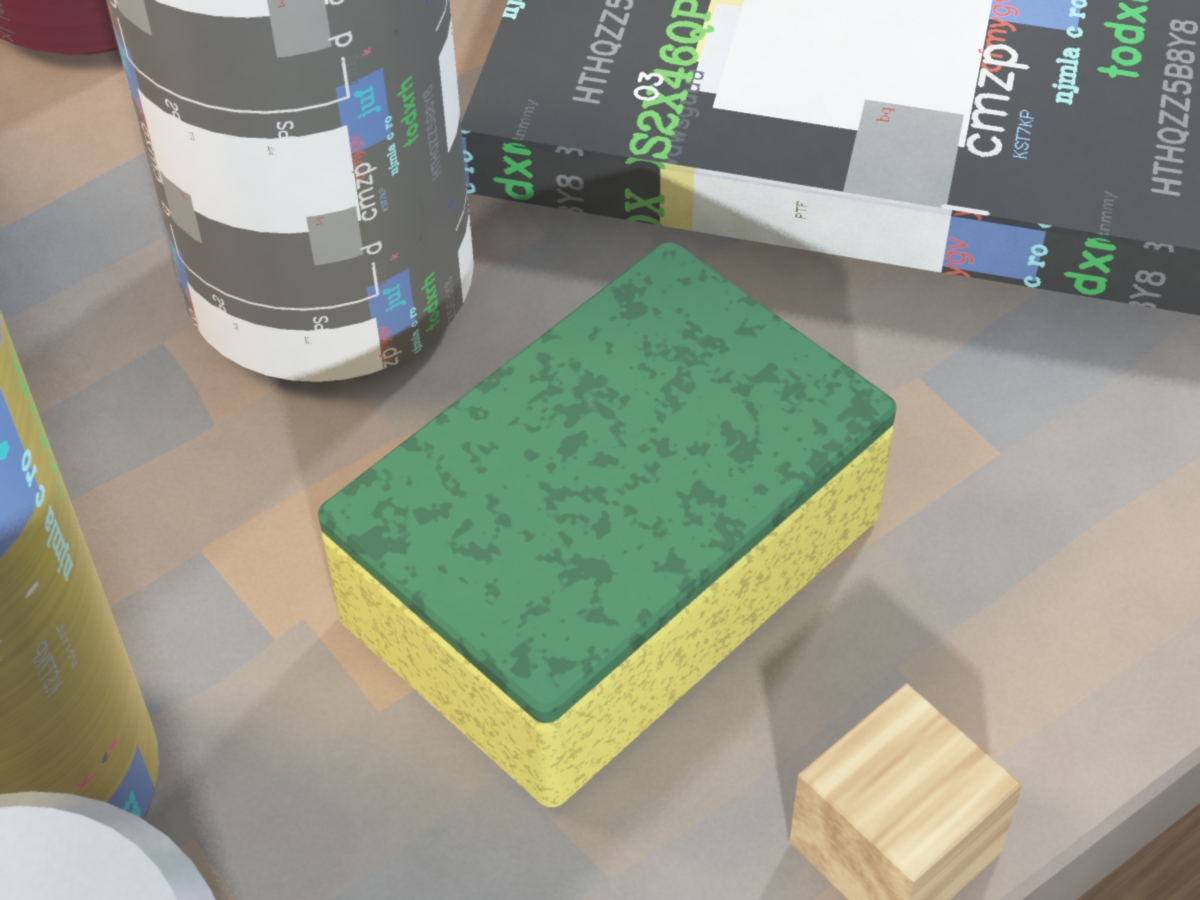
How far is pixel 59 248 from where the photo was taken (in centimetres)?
48.5

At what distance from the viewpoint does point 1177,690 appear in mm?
413

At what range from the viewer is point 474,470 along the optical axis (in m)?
0.399

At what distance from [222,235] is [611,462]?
3.61 inches

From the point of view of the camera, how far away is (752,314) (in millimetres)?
420

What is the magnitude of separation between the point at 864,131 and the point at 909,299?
1.55 inches

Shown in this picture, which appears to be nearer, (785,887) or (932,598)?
(785,887)

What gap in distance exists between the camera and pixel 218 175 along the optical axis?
406mm

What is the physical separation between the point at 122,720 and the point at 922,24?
250 mm

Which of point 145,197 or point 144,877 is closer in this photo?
point 144,877

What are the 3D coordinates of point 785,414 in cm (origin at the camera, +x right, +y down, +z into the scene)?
(3.5, -0.7, 40.5)

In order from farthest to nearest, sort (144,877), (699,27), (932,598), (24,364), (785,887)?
(699,27) > (24,364) > (932,598) > (785,887) > (144,877)

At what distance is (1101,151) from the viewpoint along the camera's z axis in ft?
1.550

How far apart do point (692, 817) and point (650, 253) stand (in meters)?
0.113

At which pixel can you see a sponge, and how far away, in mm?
(607, 517), 392 mm

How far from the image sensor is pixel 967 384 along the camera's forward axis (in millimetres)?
458

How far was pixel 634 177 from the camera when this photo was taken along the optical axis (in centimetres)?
47.7

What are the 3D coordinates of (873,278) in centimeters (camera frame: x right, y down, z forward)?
(6.1, -3.8, 47.7)
